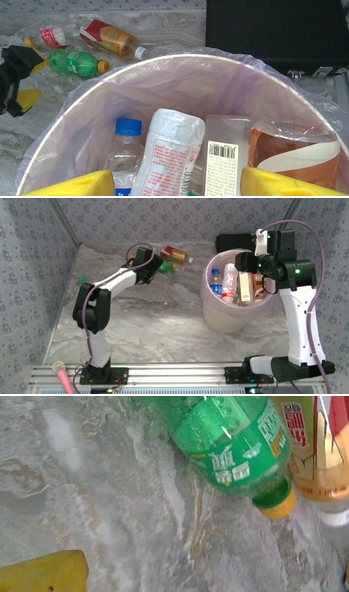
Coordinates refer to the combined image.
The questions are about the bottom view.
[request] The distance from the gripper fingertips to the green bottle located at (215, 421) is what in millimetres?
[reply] approximately 71 millimetres
